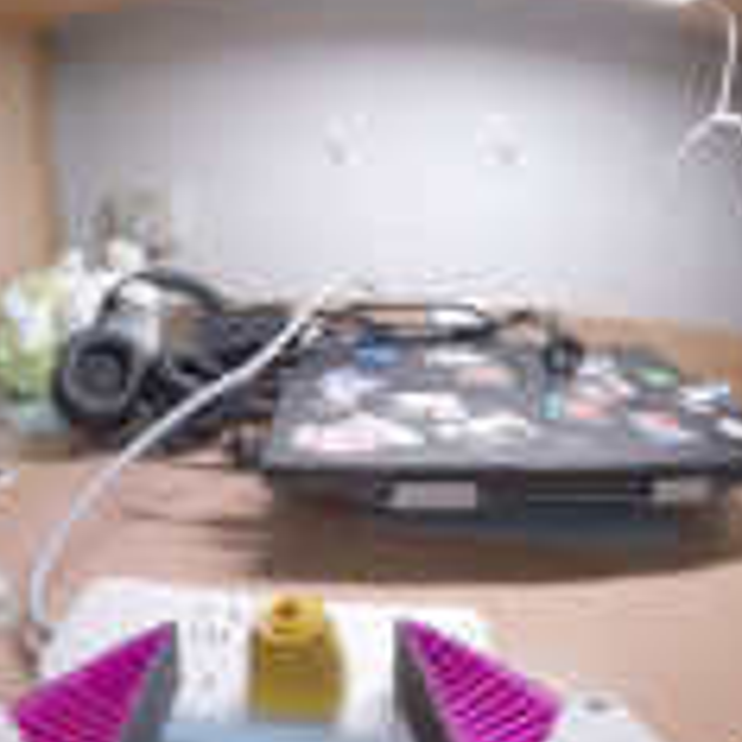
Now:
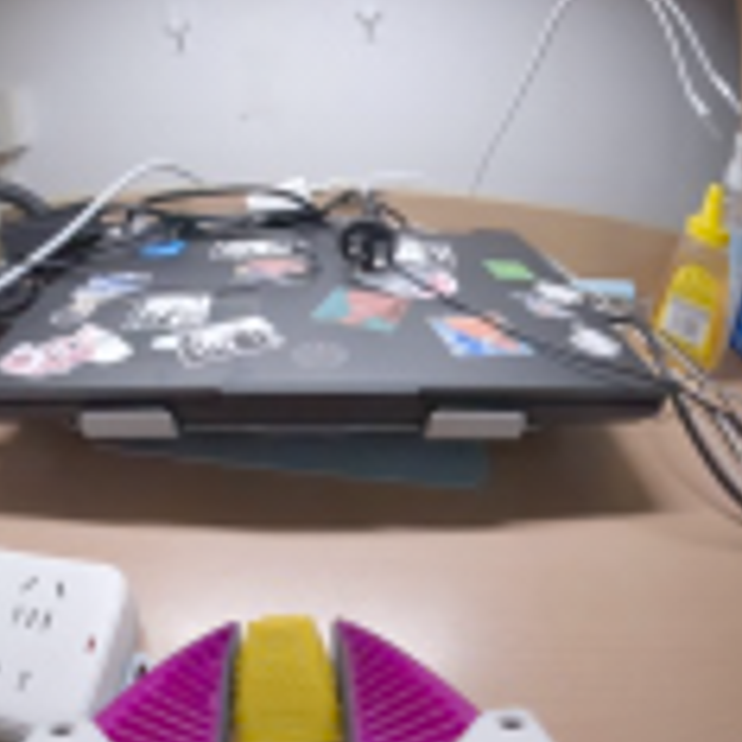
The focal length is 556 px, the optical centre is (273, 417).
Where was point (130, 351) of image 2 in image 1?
[419, 436]
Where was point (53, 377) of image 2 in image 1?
[361, 454]
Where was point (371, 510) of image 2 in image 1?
[605, 565]
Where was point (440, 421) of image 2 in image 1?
[660, 490]
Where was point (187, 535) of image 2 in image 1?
[477, 591]
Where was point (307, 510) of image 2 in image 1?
[560, 567]
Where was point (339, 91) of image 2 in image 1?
[479, 215]
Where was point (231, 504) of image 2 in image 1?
[501, 565]
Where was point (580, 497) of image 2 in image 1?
[733, 547]
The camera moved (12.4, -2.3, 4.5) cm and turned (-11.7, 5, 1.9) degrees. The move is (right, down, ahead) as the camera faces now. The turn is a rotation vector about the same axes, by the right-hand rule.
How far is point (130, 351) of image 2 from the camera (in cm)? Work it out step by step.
In image 1: (419, 436)
Lens distortion: small
With the camera's turn undone = (419, 436) rotated by (11.7, -5, -1.9) degrees = (368, 318)
Disparity in x = 368 - 130 = 238 px
Pixels from centre = 368 - 273 = 95 px
Depth = (focal length * move right - pixels from centre * move ahead) / disparity = (556 * 12.4 - 95 * 4.5) / 238 = (6894.4 - 427.5) / 238 = 6466.9 / 238 = 27.2 cm
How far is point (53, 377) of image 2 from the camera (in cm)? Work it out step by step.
In image 1: (361, 454)
Lens distortion: too large to triangulate
Depth by eye ~ 24.6 cm
